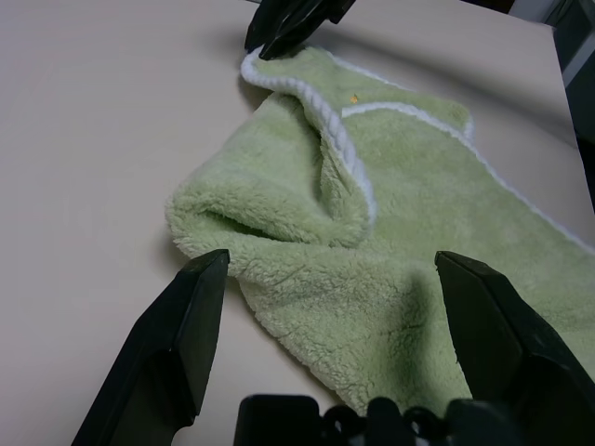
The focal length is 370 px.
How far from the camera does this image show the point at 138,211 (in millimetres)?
173

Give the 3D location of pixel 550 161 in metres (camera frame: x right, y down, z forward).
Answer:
(0.205, -0.054, 0.294)

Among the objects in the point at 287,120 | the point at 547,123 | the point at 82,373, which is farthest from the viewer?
the point at 547,123

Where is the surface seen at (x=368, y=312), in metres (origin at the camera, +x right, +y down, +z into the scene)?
(0.027, 0.033, 0.141)

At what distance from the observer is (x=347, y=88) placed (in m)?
0.299

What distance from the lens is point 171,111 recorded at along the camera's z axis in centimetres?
23.4

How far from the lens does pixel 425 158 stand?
0.244 metres

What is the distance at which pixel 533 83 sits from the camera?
1.339 feet

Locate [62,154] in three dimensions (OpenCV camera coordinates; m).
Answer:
(-0.122, -0.038, 0.189)

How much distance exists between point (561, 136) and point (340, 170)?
0.920 feet

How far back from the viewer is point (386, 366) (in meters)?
0.132

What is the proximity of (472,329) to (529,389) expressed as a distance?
0.022 meters

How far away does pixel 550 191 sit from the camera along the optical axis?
262 millimetres

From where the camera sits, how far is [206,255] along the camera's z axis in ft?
0.370

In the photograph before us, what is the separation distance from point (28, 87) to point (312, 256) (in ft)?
0.702

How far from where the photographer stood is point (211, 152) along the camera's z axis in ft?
0.692

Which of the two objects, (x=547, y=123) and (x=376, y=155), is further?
(x=547, y=123)

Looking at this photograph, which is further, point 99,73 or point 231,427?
point 99,73

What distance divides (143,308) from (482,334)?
0.387 feet

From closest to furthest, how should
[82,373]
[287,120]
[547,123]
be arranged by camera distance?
1. [82,373]
2. [287,120]
3. [547,123]

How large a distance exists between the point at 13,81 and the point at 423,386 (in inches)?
11.09

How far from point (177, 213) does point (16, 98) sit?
15.5cm

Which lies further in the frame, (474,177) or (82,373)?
(474,177)
